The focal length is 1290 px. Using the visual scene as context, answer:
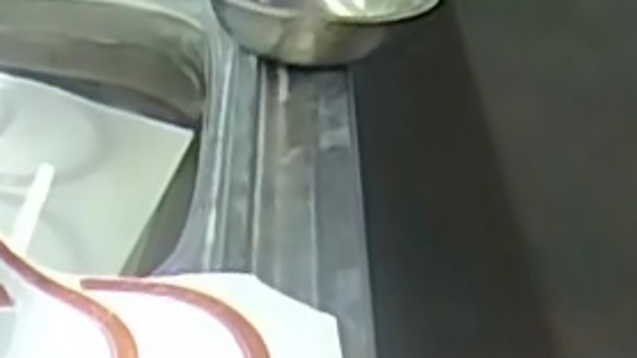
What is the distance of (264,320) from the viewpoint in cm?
62.9

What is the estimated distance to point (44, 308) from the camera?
22.09 inches

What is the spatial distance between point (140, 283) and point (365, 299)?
0.10 m

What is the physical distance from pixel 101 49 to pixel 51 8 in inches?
1.92

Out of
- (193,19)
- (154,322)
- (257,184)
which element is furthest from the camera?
(193,19)

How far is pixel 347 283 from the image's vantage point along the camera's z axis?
60.7cm

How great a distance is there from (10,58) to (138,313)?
459 millimetres

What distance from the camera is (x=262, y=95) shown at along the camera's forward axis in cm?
78.5

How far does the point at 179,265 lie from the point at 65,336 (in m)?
0.12

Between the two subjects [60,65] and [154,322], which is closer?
[154,322]

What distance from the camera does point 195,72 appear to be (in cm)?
94.9

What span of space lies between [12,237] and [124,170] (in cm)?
8.3

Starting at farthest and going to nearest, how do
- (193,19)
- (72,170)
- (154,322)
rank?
(193,19) → (72,170) → (154,322)

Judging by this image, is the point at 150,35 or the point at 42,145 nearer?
the point at 42,145

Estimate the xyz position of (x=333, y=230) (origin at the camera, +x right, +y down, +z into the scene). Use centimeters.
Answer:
(0.8, 2.6, 65.9)

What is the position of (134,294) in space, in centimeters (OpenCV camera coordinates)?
(-8.4, 5.3, 58.7)

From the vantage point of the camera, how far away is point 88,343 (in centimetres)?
55.6

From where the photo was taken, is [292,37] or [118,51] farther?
[118,51]

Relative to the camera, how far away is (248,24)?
0.84 metres

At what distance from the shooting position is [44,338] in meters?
0.56

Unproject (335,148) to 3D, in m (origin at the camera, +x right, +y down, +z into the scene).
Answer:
(0.010, -0.017, 0.729)

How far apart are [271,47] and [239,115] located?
0.320 ft

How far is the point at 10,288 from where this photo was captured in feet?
1.85
